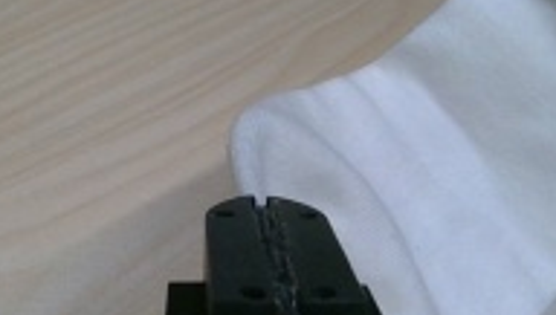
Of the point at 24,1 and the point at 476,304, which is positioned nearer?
the point at 476,304

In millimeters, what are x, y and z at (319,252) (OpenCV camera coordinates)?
(6, 14, 90)

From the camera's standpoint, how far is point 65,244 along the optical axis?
178 mm

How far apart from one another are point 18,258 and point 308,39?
14.6cm

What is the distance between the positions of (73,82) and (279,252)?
0.496ft

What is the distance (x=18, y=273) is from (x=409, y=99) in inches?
4.75

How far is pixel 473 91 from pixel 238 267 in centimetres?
11.8

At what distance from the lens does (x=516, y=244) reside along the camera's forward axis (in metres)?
0.176

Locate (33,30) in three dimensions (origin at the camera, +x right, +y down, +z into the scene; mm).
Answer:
(-91, -47, 229)

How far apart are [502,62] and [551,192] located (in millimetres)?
38

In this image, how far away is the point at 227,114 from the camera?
22.6 centimetres

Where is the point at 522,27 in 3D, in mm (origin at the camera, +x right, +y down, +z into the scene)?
(65, -34, 180)

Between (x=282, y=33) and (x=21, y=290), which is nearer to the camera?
(x=21, y=290)

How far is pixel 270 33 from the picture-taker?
260mm

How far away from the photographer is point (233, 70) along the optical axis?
0.788ft

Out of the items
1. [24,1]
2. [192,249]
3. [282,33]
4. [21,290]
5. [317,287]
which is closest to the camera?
[317,287]

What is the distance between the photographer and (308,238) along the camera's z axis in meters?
0.094

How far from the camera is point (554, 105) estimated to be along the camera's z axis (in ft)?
0.583

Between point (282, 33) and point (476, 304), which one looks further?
point (282, 33)

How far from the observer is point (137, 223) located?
189mm

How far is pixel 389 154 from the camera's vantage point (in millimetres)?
175

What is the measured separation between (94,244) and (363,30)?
151 millimetres

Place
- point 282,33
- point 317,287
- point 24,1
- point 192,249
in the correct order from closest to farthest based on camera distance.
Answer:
point 317,287, point 192,249, point 24,1, point 282,33
